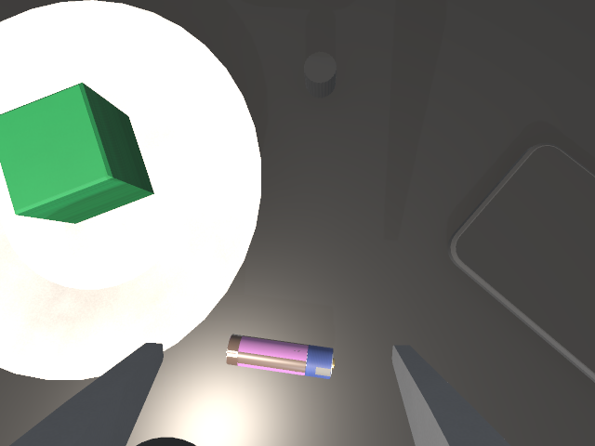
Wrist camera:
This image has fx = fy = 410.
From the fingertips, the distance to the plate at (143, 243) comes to 91 millimeters.
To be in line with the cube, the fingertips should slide 86 millimeters left.
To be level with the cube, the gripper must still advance 18 millimeters.
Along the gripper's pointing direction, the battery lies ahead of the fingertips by 16 millimeters.
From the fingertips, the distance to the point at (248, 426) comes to 58 millimeters.
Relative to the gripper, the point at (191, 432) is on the left.
